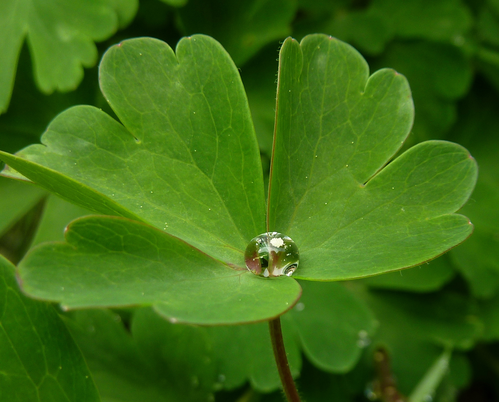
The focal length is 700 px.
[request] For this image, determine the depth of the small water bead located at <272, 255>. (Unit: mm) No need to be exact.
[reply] Estimated at 67 millimeters.
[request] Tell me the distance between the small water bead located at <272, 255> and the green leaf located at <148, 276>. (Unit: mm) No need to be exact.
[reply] ~12 millimeters
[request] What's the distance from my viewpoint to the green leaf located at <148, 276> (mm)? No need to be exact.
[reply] About 62 millimeters.
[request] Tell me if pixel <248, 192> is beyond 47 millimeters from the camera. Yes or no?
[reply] Yes.
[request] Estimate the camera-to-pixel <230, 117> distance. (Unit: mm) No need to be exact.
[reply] Looks like 73 millimeters.
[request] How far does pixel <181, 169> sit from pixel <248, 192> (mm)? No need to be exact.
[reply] It comes to 7 millimeters.
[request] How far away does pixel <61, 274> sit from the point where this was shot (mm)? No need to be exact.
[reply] It's about 59 millimeters away.
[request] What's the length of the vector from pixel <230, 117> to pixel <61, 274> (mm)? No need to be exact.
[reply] 25 millimeters or so.
